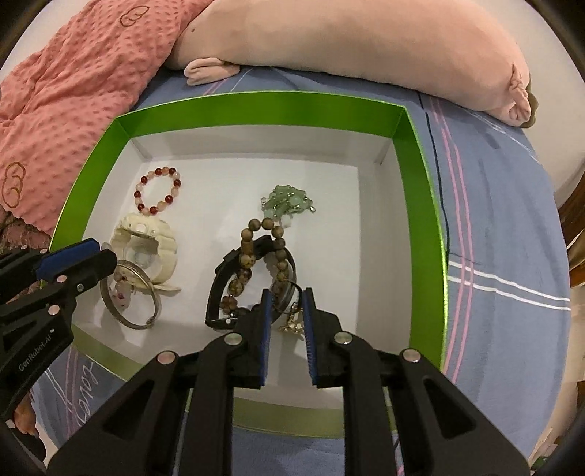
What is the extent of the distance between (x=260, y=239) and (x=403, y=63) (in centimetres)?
28.8

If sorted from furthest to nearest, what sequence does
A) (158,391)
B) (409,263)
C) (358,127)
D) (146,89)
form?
1. (146,89)
2. (358,127)
3. (409,263)
4. (158,391)

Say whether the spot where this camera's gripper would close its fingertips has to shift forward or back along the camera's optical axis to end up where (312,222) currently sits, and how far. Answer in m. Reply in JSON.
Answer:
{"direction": "forward", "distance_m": 0.051}

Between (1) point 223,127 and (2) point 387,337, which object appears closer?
(2) point 387,337

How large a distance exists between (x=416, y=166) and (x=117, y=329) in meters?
0.274

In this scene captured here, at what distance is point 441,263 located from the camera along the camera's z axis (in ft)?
0.299

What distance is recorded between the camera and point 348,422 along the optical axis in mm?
44

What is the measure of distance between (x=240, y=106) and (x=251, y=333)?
0.534ft

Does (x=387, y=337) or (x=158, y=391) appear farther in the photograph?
(x=387, y=337)

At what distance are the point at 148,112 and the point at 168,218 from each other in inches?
4.16

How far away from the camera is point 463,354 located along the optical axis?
0.427 ft

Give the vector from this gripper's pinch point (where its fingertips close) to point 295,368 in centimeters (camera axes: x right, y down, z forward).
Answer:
(0.3, 5.4, 1.0)

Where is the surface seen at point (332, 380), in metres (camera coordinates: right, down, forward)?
(0.015, 0.048, 0.064)

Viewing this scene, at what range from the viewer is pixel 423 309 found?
10.1cm

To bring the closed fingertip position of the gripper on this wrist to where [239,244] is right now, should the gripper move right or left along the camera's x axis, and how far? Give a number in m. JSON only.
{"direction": "left", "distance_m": 0.040}

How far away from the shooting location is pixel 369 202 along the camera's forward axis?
0.183 m

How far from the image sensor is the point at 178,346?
0.480 ft

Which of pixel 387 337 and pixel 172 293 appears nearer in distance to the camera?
pixel 387 337

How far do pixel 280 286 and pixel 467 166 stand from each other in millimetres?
260

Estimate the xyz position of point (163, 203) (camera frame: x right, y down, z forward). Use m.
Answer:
(-0.120, -0.034, 0.191)

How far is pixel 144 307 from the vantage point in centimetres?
15.8

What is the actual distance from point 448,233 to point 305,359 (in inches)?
6.53

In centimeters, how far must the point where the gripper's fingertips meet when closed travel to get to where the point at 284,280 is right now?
2.2

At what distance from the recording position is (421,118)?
0.763ft

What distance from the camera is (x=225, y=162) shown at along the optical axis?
0.681ft

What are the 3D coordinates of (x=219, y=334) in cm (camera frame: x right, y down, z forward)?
(-5.1, 7.0, 15.0)

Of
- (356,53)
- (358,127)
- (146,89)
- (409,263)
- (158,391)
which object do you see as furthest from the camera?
(146,89)
